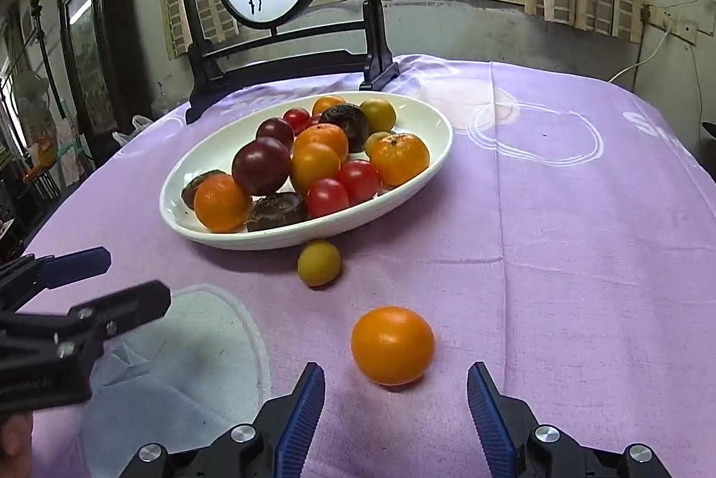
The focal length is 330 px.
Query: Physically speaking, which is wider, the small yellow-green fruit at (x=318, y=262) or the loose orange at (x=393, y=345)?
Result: The loose orange
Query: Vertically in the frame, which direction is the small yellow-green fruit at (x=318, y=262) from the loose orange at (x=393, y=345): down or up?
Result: Up
